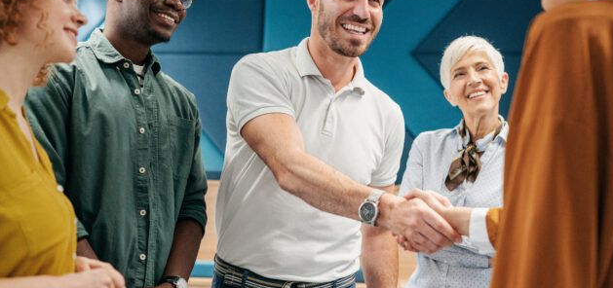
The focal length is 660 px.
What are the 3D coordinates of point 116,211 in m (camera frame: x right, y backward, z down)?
(-0.46, -1.60, 0.16)

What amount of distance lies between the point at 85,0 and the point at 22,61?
11.3 ft

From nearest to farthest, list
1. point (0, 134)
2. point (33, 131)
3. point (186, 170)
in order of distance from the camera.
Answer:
point (0, 134), point (33, 131), point (186, 170)

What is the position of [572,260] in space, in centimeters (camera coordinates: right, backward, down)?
(32, -79, 14)

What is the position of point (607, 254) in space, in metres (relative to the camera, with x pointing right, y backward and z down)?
(0.38, -0.82, 0.14)

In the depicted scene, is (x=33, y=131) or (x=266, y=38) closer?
(x=33, y=131)

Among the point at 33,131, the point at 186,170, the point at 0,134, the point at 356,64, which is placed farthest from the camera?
the point at 356,64

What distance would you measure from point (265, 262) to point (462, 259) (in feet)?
2.12

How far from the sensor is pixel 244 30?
4.28 meters

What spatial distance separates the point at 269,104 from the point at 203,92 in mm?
2457

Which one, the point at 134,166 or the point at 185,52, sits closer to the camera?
the point at 134,166

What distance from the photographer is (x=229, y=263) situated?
189 centimetres

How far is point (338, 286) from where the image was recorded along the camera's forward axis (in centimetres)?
194

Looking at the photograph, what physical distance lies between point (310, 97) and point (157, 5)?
1.69 ft

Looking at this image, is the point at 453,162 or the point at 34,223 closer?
the point at 34,223

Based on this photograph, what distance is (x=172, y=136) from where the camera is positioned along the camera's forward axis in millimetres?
1786

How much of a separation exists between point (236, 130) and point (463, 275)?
0.84m

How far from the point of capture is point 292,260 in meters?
1.85

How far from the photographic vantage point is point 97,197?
1.61 metres

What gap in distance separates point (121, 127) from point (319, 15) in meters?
0.78

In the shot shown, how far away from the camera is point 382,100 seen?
2168 mm

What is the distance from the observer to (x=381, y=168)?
2.16m

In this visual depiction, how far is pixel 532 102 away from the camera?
846 mm
